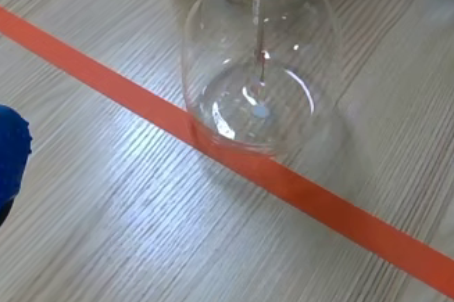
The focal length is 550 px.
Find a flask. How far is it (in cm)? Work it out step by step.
Location: (261, 46)
Endpoints: (190, 11), (331, 11)
Span in pixels = 331 - 190 = 141 px
Real span ≈ 7.7 cm
Distance = focal length × real span / span in pixels = 550 × 7.7 / 141 = 30.0 cm
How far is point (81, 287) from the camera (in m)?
0.293
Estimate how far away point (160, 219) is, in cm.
31.5
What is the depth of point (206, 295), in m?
0.287
